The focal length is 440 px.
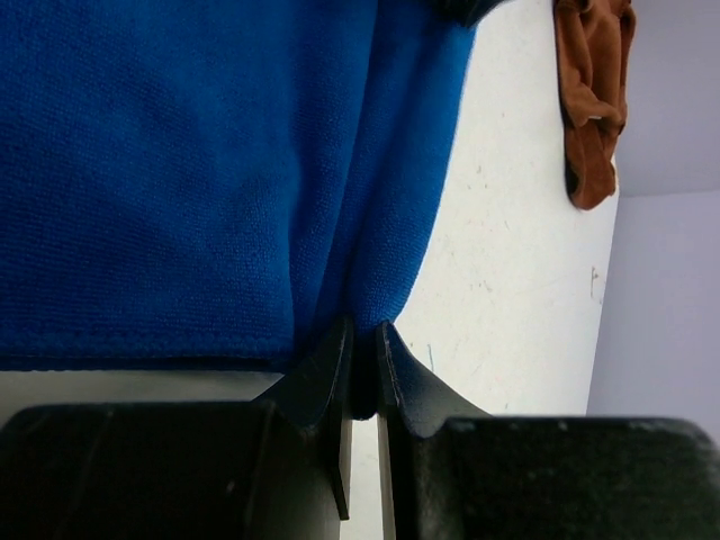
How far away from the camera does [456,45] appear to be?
0.184 metres

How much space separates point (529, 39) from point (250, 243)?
0.353 m

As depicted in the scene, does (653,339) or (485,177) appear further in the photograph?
(653,339)

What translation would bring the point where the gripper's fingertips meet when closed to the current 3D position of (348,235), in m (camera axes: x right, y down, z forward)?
(-0.006, -0.033, 0.011)

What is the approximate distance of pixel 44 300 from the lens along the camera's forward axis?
104mm

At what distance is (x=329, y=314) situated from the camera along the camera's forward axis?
0.154 metres

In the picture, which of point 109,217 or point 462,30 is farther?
point 462,30

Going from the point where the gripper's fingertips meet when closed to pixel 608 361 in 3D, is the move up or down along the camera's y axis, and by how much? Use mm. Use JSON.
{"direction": "down", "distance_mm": 112}

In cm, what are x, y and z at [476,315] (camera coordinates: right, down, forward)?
(7.3, 2.6, 30.3)

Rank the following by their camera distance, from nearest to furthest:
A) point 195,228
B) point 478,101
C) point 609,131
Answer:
point 195,228
point 478,101
point 609,131

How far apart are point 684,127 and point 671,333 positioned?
31.5 cm

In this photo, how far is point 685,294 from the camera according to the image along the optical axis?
67.5cm

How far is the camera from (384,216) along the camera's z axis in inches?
6.29

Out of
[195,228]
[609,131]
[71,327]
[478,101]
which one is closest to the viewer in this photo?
[71,327]

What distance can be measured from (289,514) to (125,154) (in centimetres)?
10.5

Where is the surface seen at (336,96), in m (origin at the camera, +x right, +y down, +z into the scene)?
(-0.012, -0.068, 0.166)

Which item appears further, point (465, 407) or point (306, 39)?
point (306, 39)

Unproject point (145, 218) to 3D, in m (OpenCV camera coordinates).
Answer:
(-0.060, -0.016, 0.119)

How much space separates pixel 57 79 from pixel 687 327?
30.70 inches

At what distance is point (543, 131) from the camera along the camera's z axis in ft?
1.359

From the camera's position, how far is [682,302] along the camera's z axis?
672 mm

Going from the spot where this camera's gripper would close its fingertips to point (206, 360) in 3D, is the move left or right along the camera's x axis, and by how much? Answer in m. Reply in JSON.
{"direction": "left", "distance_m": 0.049}

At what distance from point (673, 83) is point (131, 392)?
771 millimetres

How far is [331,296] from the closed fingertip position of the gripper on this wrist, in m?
0.018

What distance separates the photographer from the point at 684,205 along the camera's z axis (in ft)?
2.501

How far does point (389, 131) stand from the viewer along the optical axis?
0.567 feet

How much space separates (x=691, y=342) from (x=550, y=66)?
466 mm
